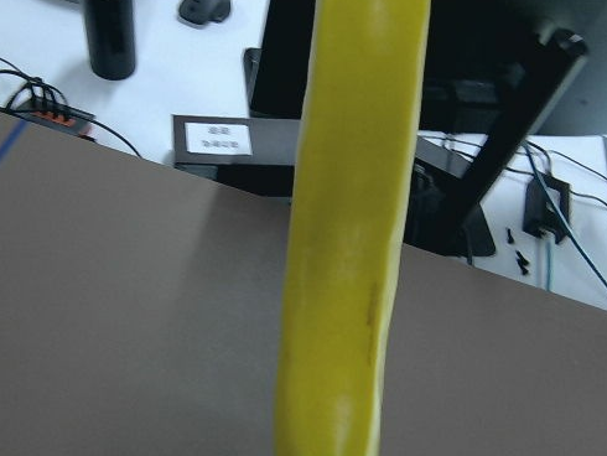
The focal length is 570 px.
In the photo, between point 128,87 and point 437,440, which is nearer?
point 437,440

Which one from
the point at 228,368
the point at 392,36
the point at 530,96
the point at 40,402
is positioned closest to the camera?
the point at 392,36

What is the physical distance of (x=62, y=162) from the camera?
61.9 cm

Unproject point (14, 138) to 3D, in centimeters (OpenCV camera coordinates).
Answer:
(-32.3, -10.0, 62.2)

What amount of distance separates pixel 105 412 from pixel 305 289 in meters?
0.384

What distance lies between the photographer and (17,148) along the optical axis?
616mm

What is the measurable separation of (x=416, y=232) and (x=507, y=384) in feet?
0.737

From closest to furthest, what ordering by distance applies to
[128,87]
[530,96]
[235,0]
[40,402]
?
[40,402] < [530,96] < [128,87] < [235,0]

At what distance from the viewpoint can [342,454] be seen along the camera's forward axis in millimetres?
164

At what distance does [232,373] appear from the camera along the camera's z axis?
0.535m

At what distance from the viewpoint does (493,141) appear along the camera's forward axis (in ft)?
2.061

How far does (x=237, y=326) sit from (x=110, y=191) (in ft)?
0.674

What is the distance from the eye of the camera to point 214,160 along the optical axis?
0.710m

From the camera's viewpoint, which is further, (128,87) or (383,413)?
(128,87)

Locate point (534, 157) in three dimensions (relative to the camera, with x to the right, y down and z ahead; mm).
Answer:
(372, -113, 939)

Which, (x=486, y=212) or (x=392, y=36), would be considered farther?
(x=486, y=212)

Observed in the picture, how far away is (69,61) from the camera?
838mm

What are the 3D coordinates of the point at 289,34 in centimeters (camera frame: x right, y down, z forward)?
(-1.5, -20.3, 59.6)

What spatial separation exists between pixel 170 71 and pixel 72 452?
589 millimetres

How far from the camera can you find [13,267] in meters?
0.543

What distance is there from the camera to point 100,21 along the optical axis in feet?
2.467

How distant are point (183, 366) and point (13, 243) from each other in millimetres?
212

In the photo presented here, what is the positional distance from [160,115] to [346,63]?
0.695m
